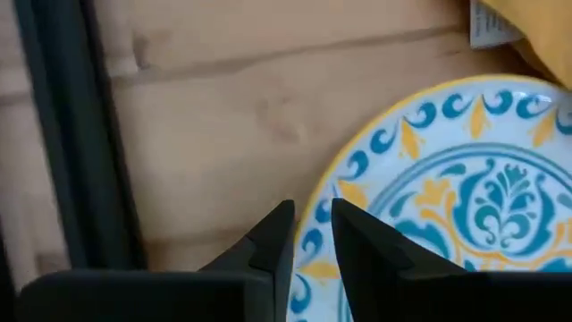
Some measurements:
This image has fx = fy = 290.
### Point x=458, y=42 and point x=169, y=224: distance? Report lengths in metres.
0.167 metres

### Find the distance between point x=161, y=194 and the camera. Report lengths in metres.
0.128 metres

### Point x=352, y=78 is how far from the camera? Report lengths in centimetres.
13.9 centimetres

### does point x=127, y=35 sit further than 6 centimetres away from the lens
yes

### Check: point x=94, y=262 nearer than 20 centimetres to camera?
yes

